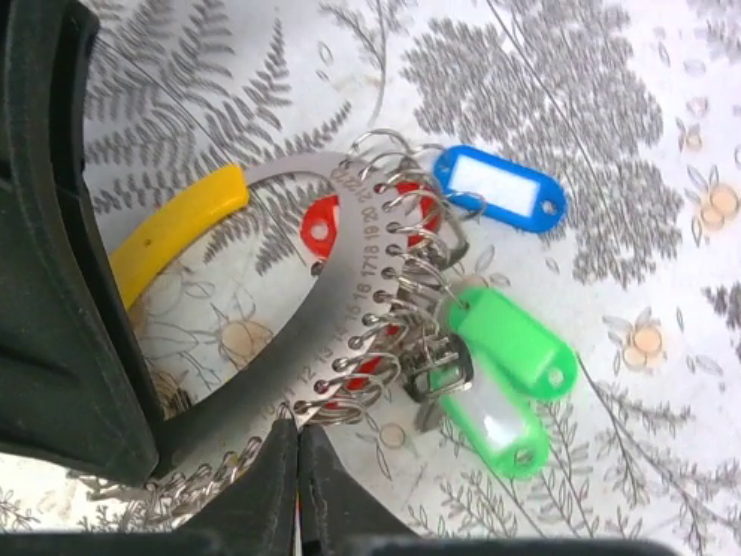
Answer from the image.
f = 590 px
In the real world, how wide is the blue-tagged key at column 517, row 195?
About 2.0 cm.
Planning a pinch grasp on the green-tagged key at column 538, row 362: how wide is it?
Approximately 1.8 cm.
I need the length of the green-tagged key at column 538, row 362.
Estimated 4.6 cm.
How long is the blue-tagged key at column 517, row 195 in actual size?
Approximately 4.7 cm.
